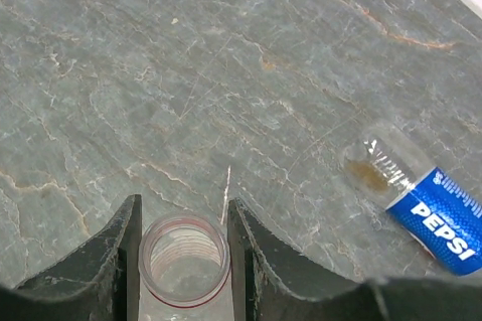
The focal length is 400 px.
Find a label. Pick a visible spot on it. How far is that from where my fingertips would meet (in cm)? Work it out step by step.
Where the fingertips would meet: at (186, 206), depth ≈ 14.9 cm
Label: at (459, 231), depth ≈ 31.2 cm
Ahead = object depth - fingertip depth = 31.2 - 14.9 = 16.3 cm
Right of the fingertips ≈ 21.5 cm
Down from the fingertips ≈ 4.0 cm
Straight-line distance = √(ahead² + right² + down²) = √(16.3² + 21.5² + 4.0²) = 27.3 cm
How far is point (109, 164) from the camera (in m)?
0.400
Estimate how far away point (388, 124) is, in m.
0.416
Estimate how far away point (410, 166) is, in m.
0.337
